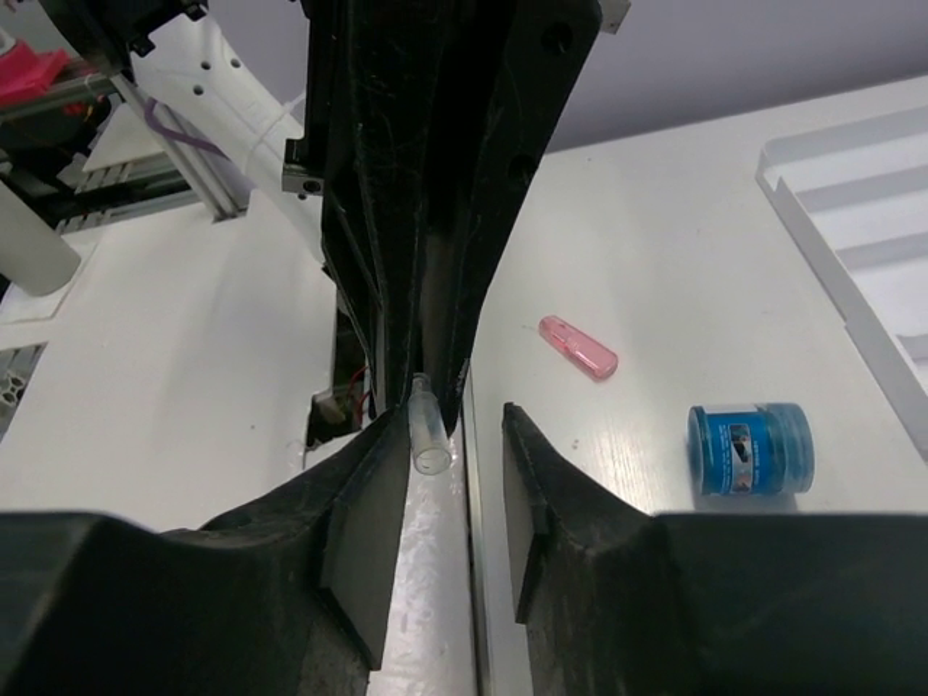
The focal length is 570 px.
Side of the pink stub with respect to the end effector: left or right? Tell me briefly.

Right, that's it.

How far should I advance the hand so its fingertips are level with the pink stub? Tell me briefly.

That'd be 23.8 cm.

